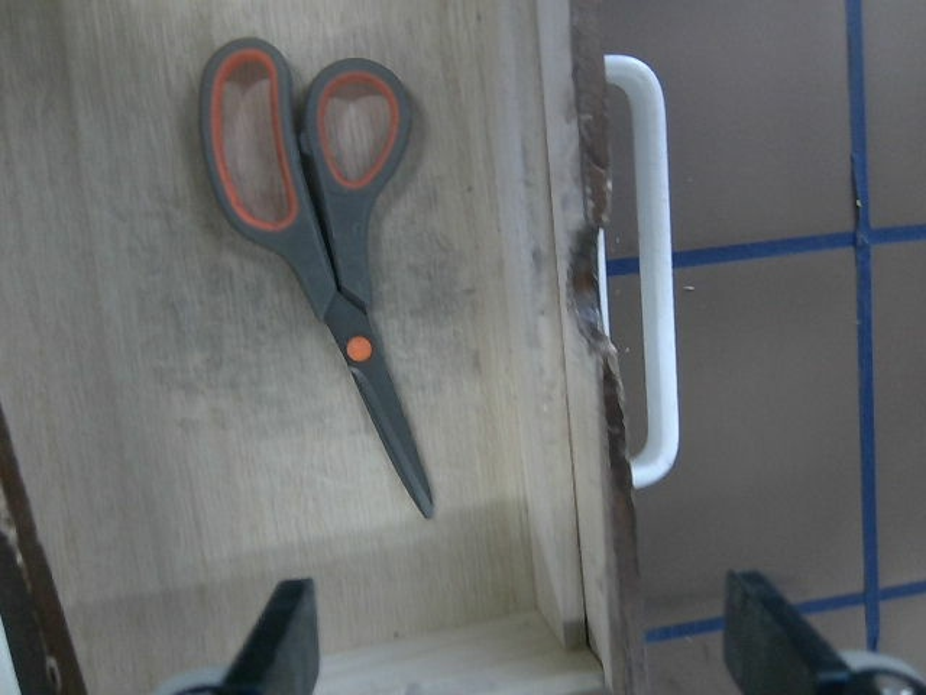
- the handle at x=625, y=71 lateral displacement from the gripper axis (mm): right 44
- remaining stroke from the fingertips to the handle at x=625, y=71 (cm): 9.5
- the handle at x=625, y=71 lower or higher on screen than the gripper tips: higher
